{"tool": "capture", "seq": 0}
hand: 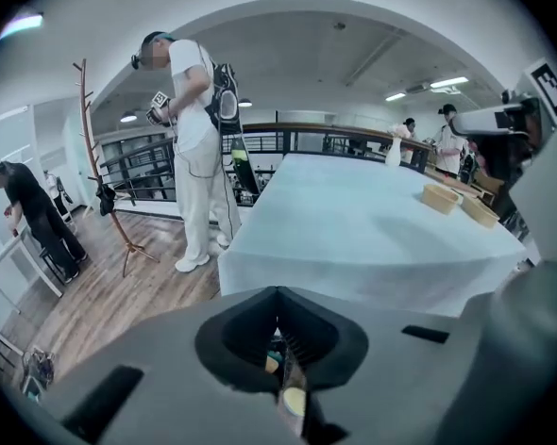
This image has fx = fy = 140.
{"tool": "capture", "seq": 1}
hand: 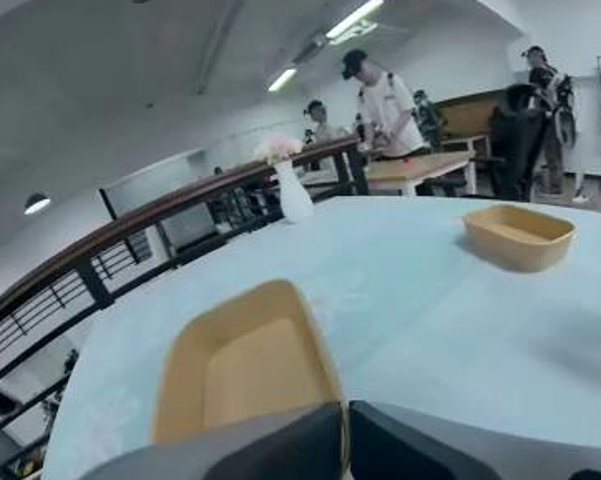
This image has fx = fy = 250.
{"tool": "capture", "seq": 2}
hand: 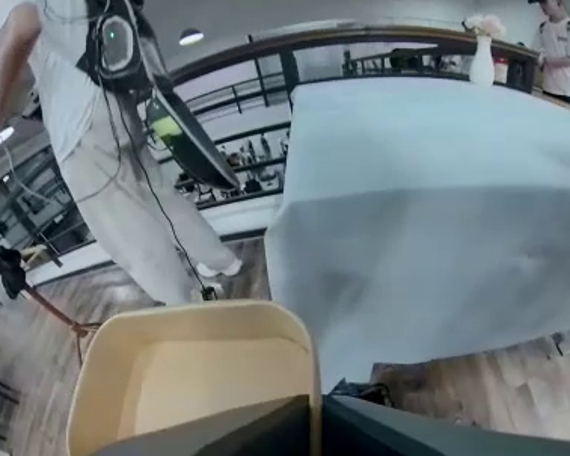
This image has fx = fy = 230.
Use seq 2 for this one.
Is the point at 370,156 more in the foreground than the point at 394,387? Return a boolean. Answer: true
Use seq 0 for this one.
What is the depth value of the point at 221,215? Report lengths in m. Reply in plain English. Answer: The camera's distance to the point at 221,215 comes out to 1.00 metres.
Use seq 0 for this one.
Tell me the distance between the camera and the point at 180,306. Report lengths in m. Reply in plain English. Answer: The point at 180,306 sits 0.76 metres from the camera.
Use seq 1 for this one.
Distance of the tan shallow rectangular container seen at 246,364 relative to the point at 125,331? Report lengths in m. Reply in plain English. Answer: Straight-line distance, the point at 125,331 to the tan shallow rectangular container seen at 246,364: 0.50 metres.
